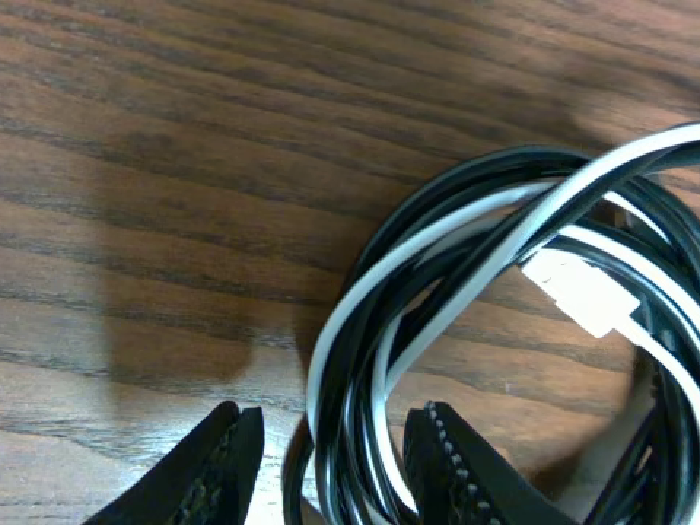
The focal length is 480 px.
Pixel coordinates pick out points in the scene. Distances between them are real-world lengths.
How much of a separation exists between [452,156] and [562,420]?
0.263 feet

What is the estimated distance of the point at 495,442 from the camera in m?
0.129

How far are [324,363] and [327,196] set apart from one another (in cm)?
3.8

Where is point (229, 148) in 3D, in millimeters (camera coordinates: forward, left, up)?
(102, 26, 25)

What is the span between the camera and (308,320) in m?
0.111

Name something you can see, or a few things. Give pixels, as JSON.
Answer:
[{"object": "white cable", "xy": [664, 139]}]

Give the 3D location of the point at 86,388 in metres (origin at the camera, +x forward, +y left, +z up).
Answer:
(0.101, 0.057, -0.027)

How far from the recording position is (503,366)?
12.7 centimetres

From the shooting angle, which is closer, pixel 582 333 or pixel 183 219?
pixel 183 219

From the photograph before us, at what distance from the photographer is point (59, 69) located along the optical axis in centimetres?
9.2

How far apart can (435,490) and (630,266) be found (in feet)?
0.225

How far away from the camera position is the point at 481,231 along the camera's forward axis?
103mm

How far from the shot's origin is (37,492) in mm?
101

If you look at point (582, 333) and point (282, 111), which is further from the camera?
point (582, 333)

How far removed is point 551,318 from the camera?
129 mm

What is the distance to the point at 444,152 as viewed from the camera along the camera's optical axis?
115 mm

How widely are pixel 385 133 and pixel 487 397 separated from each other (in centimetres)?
7.3
